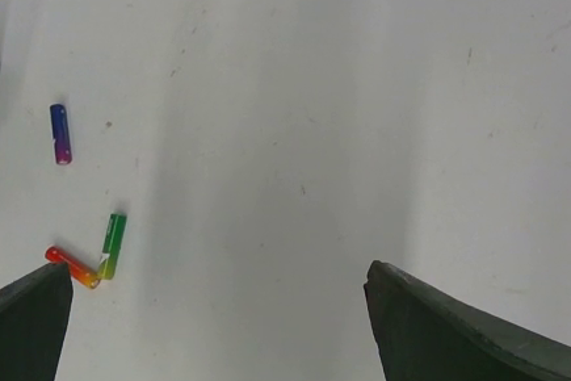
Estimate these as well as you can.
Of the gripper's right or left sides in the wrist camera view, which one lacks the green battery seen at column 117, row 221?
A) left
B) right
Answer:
B
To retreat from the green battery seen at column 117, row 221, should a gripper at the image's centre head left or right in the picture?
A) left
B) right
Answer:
B
